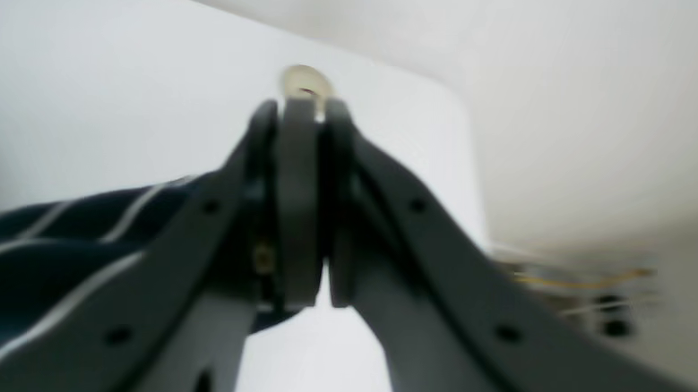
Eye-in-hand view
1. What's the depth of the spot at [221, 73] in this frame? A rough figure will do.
48 centimetres
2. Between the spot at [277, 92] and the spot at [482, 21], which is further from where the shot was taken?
the spot at [482, 21]
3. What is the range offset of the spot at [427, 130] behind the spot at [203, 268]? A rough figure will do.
51 centimetres
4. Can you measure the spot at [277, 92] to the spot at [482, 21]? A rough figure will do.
28 centimetres
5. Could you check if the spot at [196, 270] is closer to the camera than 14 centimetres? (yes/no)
yes
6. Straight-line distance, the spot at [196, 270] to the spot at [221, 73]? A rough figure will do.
45 centimetres
